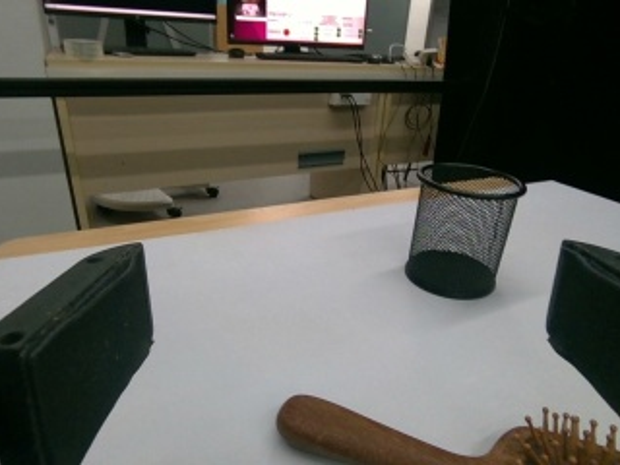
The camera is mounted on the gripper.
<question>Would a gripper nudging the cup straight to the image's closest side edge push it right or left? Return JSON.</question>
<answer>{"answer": "right"}</answer>
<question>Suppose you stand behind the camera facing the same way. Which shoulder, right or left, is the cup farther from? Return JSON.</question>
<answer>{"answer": "left"}</answer>
